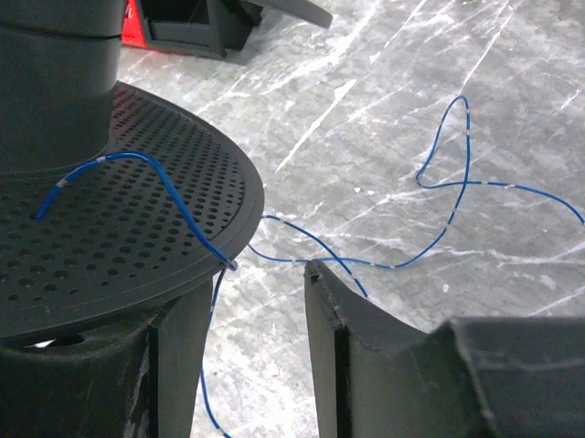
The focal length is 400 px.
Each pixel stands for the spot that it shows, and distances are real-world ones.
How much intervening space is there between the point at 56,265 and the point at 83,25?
6.1 cm

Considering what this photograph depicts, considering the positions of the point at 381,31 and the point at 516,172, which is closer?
the point at 516,172

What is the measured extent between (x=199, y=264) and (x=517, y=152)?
23.7cm

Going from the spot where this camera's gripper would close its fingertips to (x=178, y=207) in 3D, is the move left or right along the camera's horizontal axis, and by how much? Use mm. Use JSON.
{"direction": "left", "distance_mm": 22}

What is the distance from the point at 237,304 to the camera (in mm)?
314

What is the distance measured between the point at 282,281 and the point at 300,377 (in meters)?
0.069

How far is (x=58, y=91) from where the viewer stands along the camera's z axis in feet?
0.338

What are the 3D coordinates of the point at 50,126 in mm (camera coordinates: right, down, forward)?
(-66, -25, 105)

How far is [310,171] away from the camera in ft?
1.061

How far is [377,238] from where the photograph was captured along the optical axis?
0.282 meters

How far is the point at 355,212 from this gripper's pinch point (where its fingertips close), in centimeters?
16.0

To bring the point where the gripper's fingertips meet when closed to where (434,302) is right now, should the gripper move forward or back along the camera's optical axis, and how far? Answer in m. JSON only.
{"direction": "forward", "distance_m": 0.105}

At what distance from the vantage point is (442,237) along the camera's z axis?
10.41 inches

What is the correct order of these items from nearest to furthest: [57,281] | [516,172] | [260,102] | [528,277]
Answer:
[57,281] → [528,277] → [516,172] → [260,102]

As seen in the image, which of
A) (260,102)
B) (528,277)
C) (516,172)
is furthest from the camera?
(260,102)

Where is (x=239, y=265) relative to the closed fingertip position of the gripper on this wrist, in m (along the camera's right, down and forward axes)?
(-0.031, 0.020, 0.176)

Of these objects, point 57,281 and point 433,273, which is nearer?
point 57,281

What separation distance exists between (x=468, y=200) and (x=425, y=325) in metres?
0.086

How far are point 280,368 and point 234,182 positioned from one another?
0.608 ft

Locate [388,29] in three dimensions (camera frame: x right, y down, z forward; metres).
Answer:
(0.080, -0.159, 0.333)

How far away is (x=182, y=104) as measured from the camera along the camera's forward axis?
0.419 m

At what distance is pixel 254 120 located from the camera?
366 mm

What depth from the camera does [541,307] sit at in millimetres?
230

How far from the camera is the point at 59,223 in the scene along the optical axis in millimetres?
96

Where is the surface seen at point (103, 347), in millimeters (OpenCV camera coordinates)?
(-31, 21, 63)

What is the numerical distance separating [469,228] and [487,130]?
0.070m

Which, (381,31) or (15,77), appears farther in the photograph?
(381,31)
